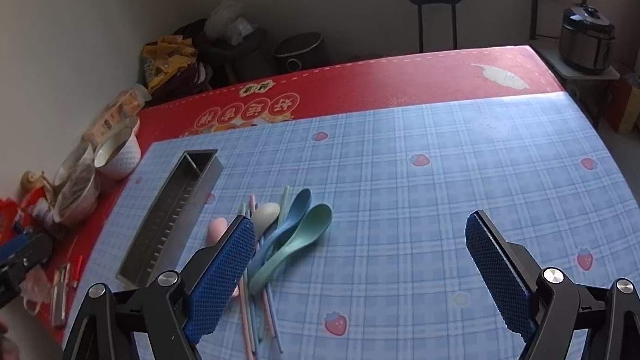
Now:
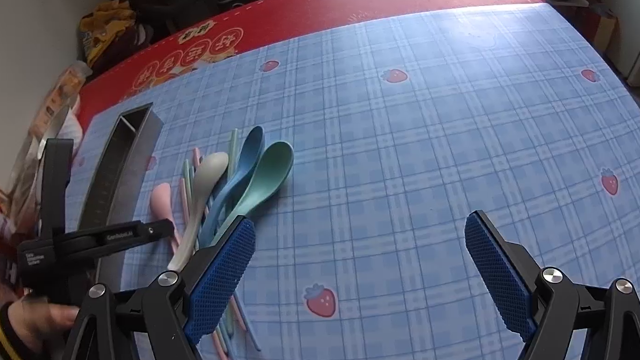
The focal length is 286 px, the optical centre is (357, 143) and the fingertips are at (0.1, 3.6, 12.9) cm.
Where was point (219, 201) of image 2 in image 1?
[269, 242]
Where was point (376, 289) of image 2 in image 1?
[378, 320]
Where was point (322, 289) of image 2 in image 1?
[338, 315]
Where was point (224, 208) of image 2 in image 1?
[272, 247]
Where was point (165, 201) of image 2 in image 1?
[220, 232]
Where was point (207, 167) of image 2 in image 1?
[261, 213]
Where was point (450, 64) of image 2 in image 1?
[466, 153]
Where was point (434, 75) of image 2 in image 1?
[451, 162]
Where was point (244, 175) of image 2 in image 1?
[292, 225]
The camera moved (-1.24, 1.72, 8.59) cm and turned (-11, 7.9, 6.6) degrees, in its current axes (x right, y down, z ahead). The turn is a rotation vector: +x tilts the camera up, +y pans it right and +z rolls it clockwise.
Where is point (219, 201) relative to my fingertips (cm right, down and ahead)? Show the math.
Match in image 1: (269, 242)
Lens distortion: too large to triangulate
Depth by eye: about 24.3 cm
Right of the camera: about -13.0 cm
Down from the camera: about 5.4 cm
From the fingertips = (right, down, depth) - fingertips = (-13.0, 5.4, 24.3) - (0.1, 3.6, 12.9) = (-13.1, 1.8, 11.4) cm
Would closing now pinch that exact spot? no
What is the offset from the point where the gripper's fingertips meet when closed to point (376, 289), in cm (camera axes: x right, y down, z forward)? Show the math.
Match in image 1: (378, 320)
Lens distortion: too large to triangulate
Depth by eye: about 20.0 cm
Right of the camera: about 1.5 cm
Down from the camera: about 11.2 cm
From the fingertips = (right, down, depth) - fingertips = (1.5, 11.2, 20.0) - (0.1, 3.6, 12.9) = (1.4, 7.6, 7.1) cm
Would closing now pinch that exact spot? no
